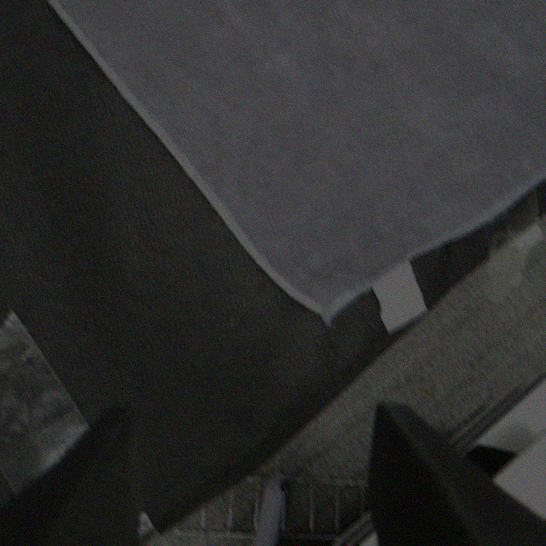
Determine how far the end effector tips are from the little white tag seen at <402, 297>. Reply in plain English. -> The gap between the jaw tips and the little white tag seen at <402, 297> is about 0.244 m.
